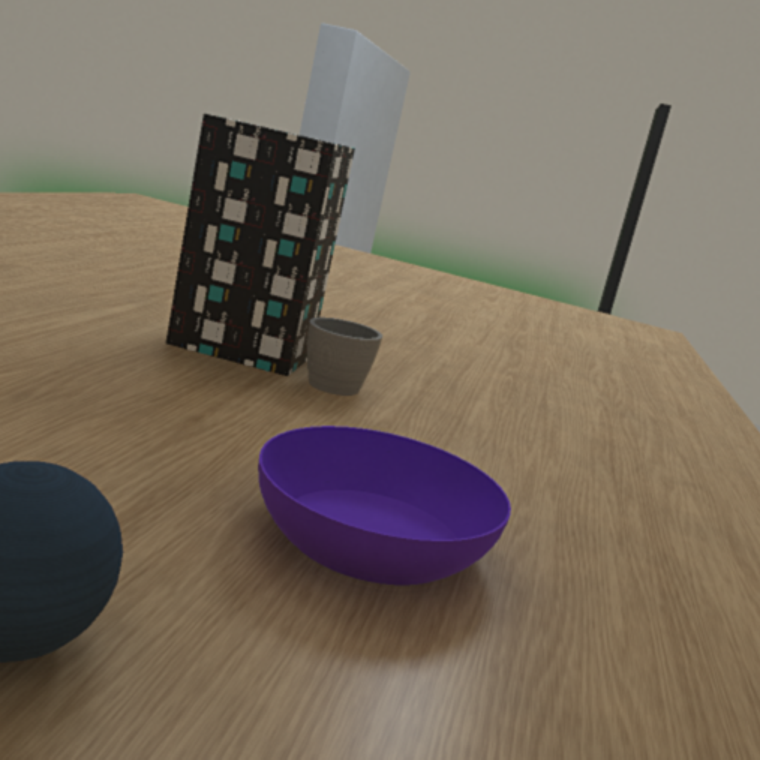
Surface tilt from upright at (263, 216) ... 0 degrees
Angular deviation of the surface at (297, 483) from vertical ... 43 degrees
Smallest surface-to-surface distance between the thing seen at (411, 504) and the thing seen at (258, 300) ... 19.4 cm
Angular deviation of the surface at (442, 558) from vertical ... 16 degrees
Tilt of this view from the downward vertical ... 74 degrees
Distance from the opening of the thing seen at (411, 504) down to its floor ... 3.2 cm
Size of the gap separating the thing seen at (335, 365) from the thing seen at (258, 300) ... 0.8 cm
